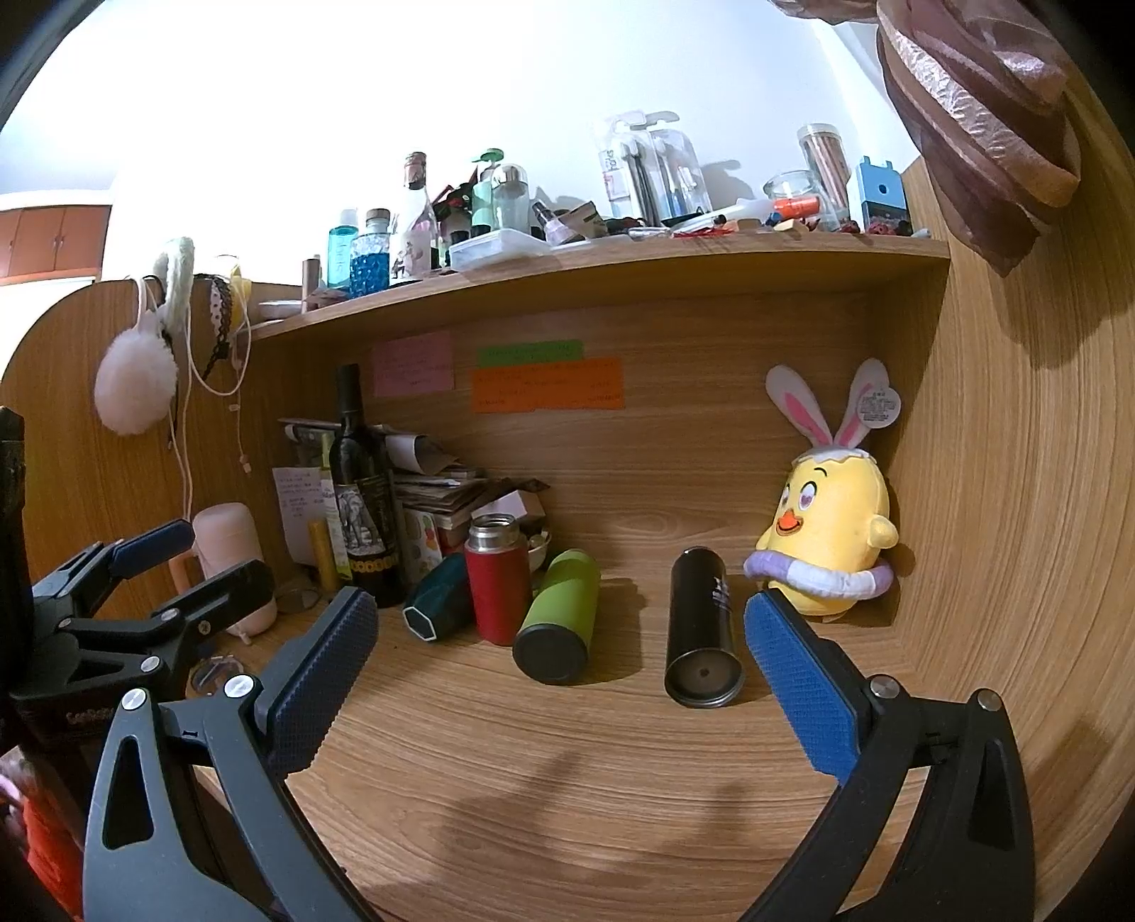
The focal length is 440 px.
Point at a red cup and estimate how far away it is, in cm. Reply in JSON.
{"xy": [494, 549], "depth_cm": 40.3}
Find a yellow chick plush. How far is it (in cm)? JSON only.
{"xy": [821, 545], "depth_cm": 35.6}
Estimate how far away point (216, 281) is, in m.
0.397
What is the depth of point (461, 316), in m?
0.514
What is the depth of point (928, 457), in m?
0.294
